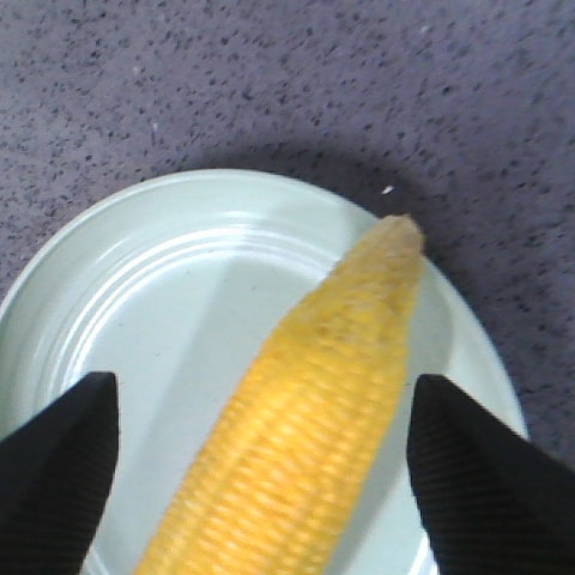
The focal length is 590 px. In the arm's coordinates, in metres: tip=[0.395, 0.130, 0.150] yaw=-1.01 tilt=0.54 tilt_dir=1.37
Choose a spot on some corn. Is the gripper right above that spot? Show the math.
Corn: pixel (264, 502)
Spot straight below the gripper: (315, 389)
Gap right in the image ≈ -0.013 m
Gap up in the image ≈ -0.030 m
Image right, in the arm's axes = (cos(yaw), sin(yaw)) = (cos(-1.01), sin(-1.01)) = (0.532, -0.847)
Image up, in the arm's axes = (-sin(yaw), cos(yaw)) = (0.847, 0.532)
Move = gap right × image right + gap up × image up = -0.013 × (0.532, -0.847) + (-0.030) × (0.847, 0.532) = (-0.032, -0.005) m
New position = tip + move = (0.395, 0.130) + (-0.032, -0.005) = (0.363, 0.125) m
Length of the move = √((-0.032)² + (-0.005)²) = 0.032 m
Lined up (within 0.02 m)? 0.032 ≥ 0.02, so no
